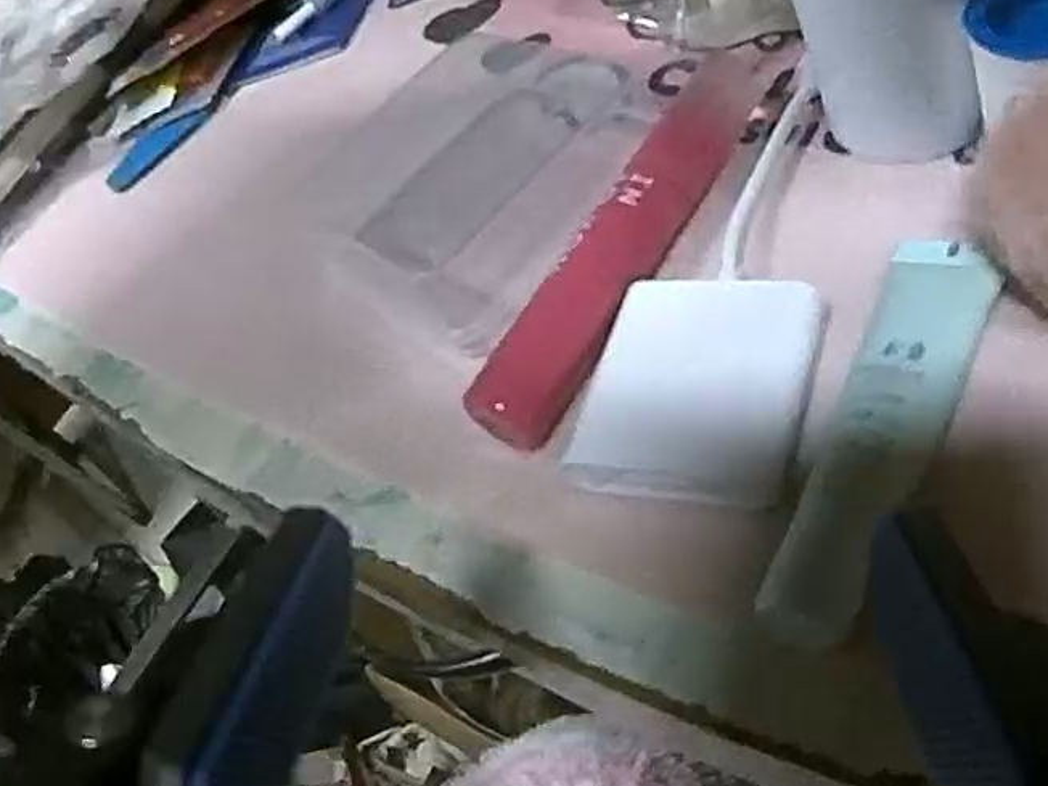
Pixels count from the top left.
Operator: Moving a pointer rightward across the image, is the white jar reached after the white charger?
A) yes B) no
Robot: A
Operator: Mirror the photo across its vertical centre line. From the white jar, which way is the white charger now, left or right?
A) left B) right
Robot: B
